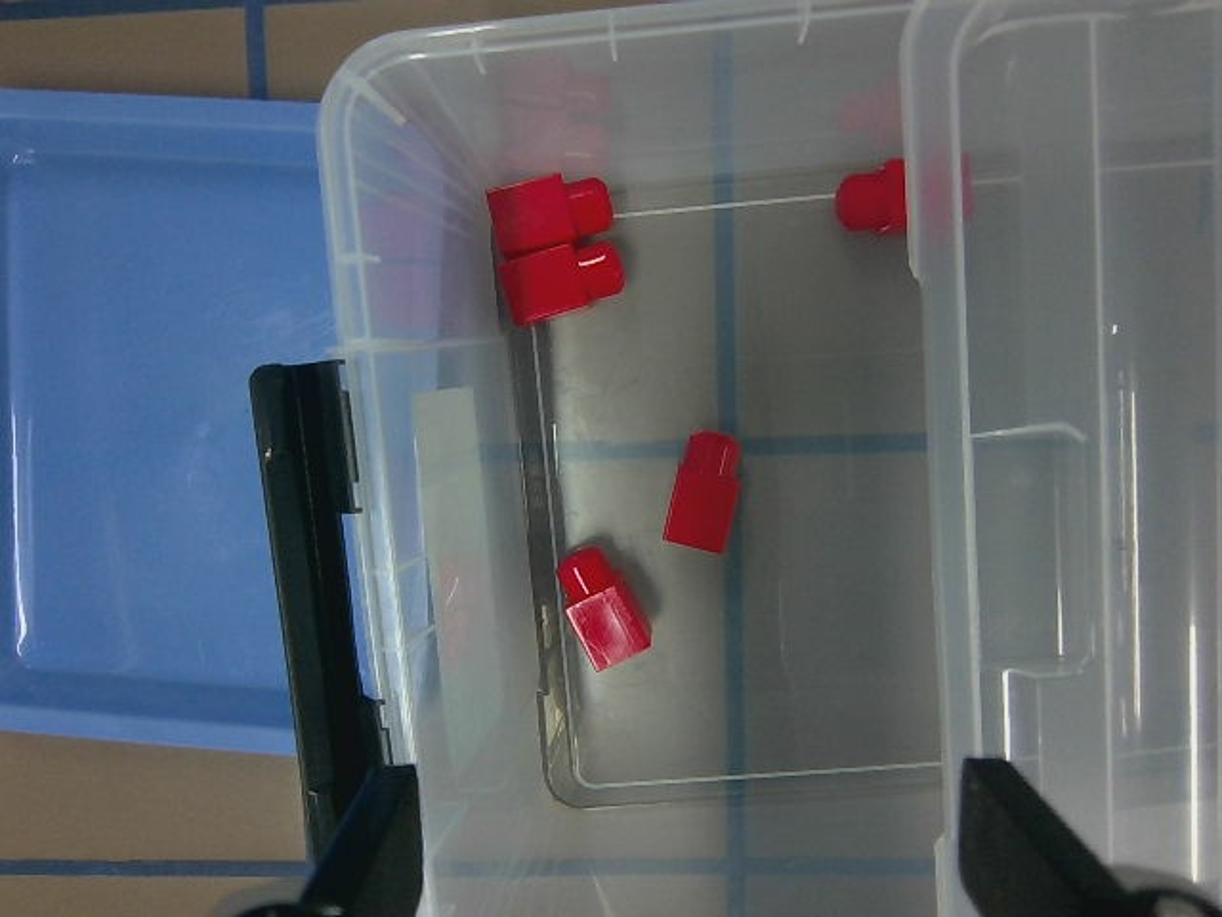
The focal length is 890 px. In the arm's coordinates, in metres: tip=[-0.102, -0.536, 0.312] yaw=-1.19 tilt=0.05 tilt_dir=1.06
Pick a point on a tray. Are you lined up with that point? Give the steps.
Tray: at (155, 421)
Where the gripper would land: (663, 537)
Error right in the image ≈ -0.272 m
Error up in the image ≈ 0.060 m
Image right, in the arm's axes = (cos(yaw), sin(yaw)) = (cos(-1.19), sin(-1.19)) = (0.372, -0.928)
Image up, in the arm's axes = (-sin(yaw), cos(yaw)) = (0.928, 0.372)
Move = error right × image right + error up × image up = -0.272 × (0.372, -0.928) + 0.060 × (0.928, 0.372) = (-0.046, 0.275) m
New position = tip + move = (-0.102, -0.536) + (-0.046, 0.275) = (-0.148, -0.261) m
Length of the move = √((-0.046)² + 0.275²) = 0.279 m
Lined up (within 0.02 m)? 0.279 ≥ 0.02, so no
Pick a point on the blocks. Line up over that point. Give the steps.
Blocks: at (701, 491)
Where the gripper would land: (663, 537)
Error right in the image ≈ 0.018 m
Error up in the image ≈ 0.022 m
Image right, in the arm's axes = (cos(yaw), sin(yaw)) = (cos(-1.19), sin(-1.19)) = (0.372, -0.928)
Image up, in the arm's axes = (-sin(yaw), cos(yaw)) = (0.928, 0.372)
Move = error right × image right + error up × image up = 0.018 × (0.372, -0.928) + 0.022 × (0.928, 0.372) = (0.027, -0.009) m
New position = tip + move = (-0.102, -0.536) + (0.027, -0.009) = (-0.075, -0.545) m
Length of the move = √(0.027² + (-0.009)²) = 0.028 m
Lined up already (within 0.02 m)? 0.028 ≥ 0.02, so no
